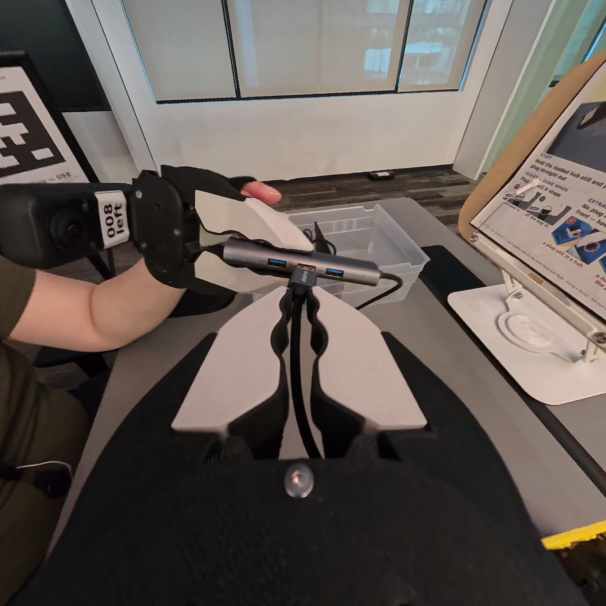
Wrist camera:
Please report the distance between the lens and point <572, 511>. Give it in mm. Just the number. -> 267
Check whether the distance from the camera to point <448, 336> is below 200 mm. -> no
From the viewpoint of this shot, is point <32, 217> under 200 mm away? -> yes
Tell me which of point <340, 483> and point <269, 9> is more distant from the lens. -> point <269, 9>
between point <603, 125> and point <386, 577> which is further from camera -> point <603, 125>
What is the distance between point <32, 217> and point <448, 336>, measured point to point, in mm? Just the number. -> 497
